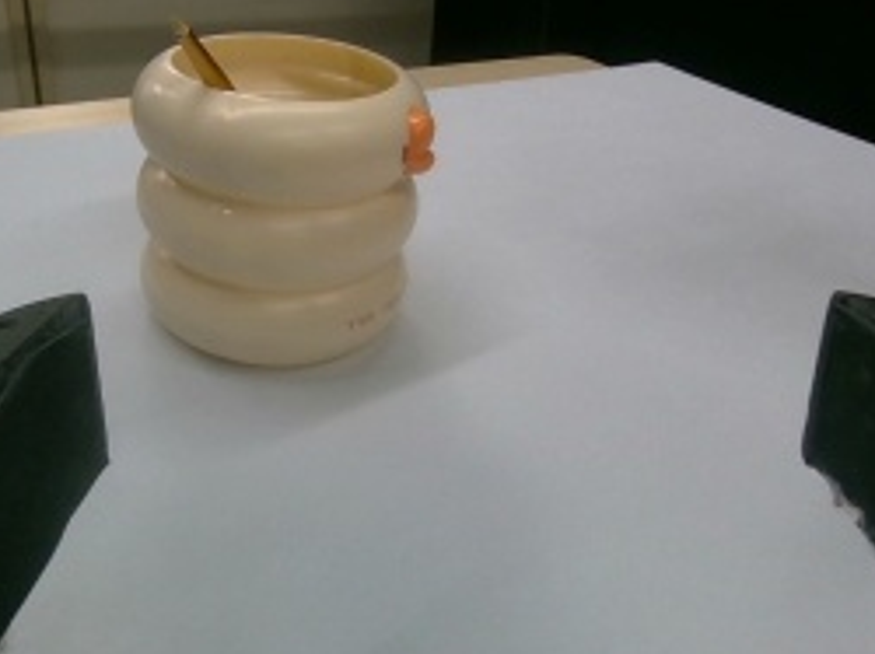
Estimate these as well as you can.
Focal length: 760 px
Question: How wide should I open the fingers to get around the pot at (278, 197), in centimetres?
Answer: approximately 9.5cm

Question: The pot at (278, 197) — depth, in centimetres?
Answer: approximately 23.6cm

